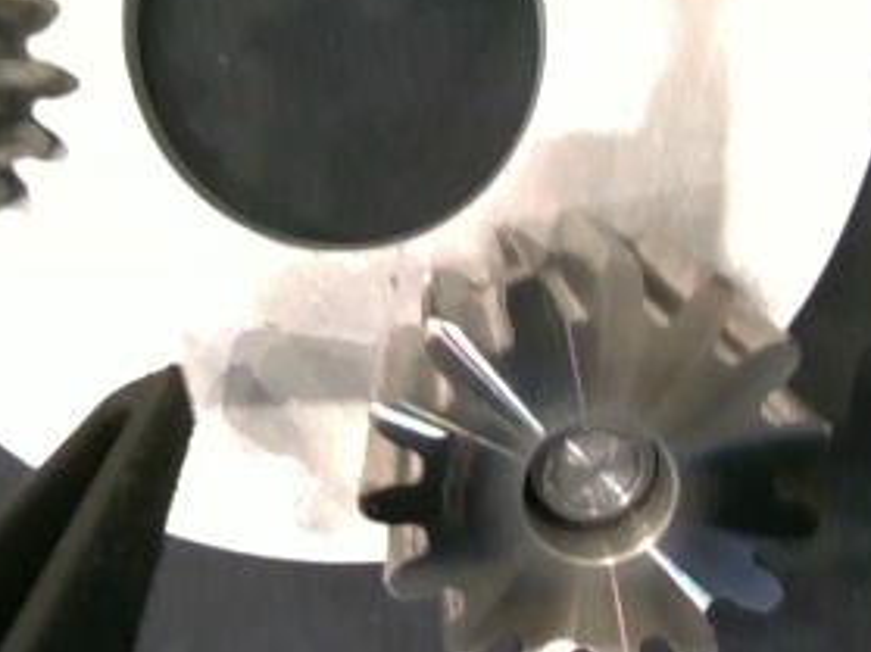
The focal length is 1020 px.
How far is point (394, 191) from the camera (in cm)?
13.2
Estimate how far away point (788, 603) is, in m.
0.16
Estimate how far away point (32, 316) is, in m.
0.13
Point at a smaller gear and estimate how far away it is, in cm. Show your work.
Pixel: (597, 438)
Edges: (382, 376), (771, 538)
Size in pixels = √((771 − 382)² + (538 − 376)²) = 421 px
True size ≈ 4.7 cm
Depth = focal length × true size ÷ size in pixels = 1020 × 4.7 ÷ 421 = 11.4 cm
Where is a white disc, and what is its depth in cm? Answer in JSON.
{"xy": [722, 14], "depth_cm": 12.4}
